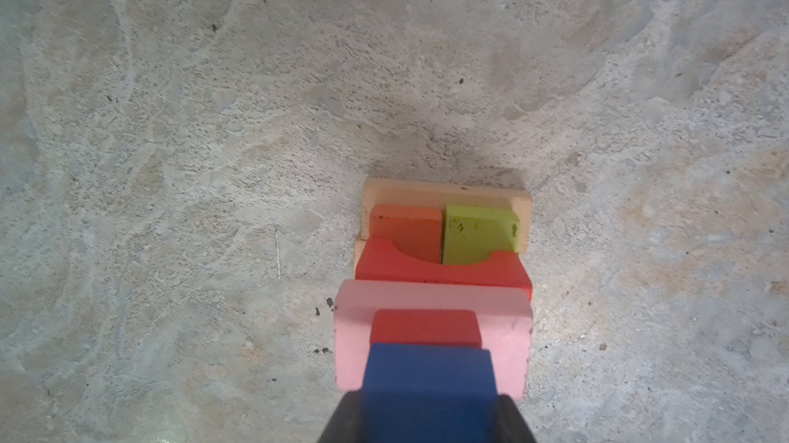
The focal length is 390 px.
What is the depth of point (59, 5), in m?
0.168
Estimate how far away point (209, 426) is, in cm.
21.8
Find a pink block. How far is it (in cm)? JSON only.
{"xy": [501, 306], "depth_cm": 11.6}
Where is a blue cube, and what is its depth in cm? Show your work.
Pixel: (428, 388)
Edges: (363, 414), (493, 422)
Size in the image = sqrt((493 - 363)**2 + (422 - 414)**2) = 130 px
Physical size ~ 2.7 cm
Depth = focal length * physical size / size in the image = 390 * 2.7 / 130 = 8.1 cm
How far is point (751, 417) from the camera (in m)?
0.207
